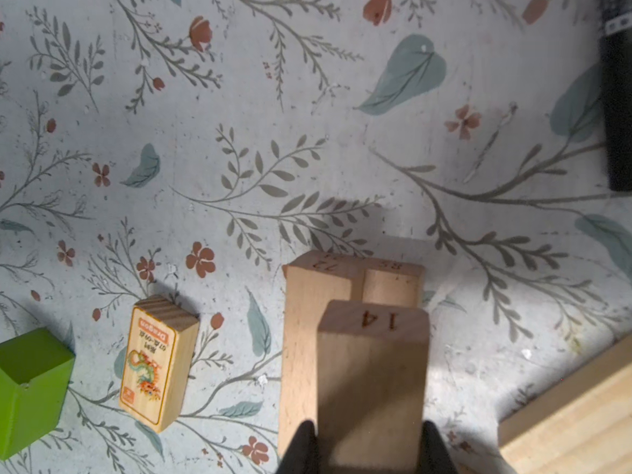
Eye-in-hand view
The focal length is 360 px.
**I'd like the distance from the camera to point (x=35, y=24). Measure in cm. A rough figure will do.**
Depth: 20 centimeters.

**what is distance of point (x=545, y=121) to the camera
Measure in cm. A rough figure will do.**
Around 11 centimeters.

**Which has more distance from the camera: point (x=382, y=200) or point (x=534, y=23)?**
Point (x=382, y=200) is farther.

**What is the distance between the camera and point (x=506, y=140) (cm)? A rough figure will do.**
About 12 centimeters.

